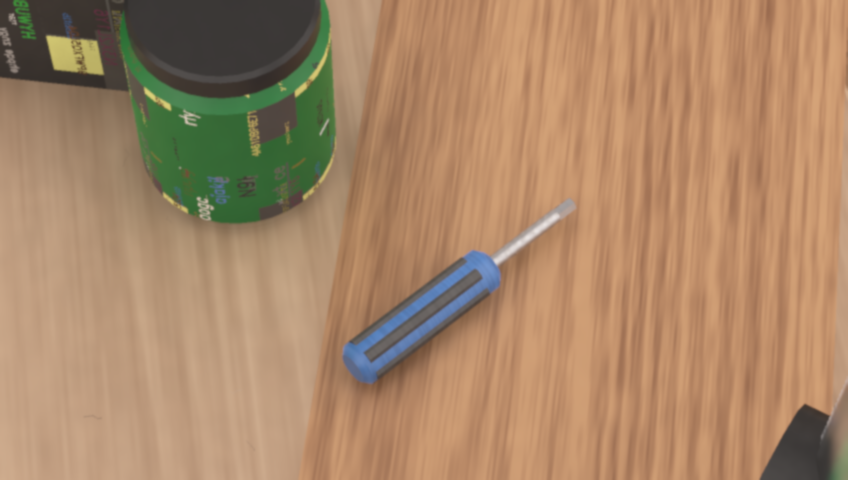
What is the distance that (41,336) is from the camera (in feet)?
3.20

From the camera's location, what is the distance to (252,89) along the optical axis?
3.015ft

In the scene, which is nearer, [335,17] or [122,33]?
[122,33]

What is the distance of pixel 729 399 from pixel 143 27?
297 millimetres

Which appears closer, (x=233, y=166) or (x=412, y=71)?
(x=233, y=166)

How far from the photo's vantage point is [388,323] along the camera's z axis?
0.96m

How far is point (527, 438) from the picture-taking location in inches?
37.45

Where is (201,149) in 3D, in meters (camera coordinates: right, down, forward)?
(-0.095, -0.039, 0.950)

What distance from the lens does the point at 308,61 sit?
934 mm

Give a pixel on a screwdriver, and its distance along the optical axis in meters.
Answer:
[437,304], 0.960 meters

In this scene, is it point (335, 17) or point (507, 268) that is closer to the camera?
point (507, 268)

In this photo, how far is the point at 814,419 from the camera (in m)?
0.71

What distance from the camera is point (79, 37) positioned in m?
1.01

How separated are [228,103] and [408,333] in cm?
12.6

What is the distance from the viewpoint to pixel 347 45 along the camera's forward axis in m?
1.06

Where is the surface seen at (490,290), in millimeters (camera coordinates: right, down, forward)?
(29, 22, 975)

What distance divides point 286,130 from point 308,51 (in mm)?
40
